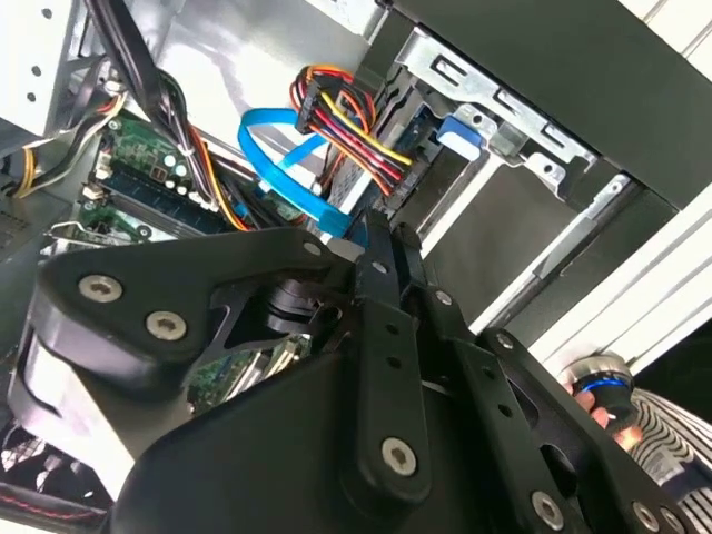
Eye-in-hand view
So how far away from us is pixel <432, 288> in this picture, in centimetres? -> 13.3
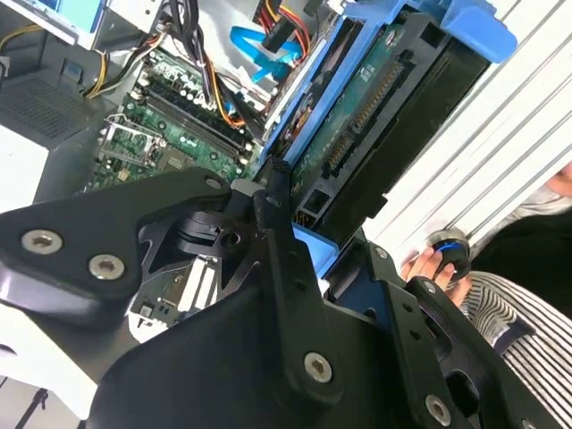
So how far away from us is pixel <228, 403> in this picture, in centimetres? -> 6.1
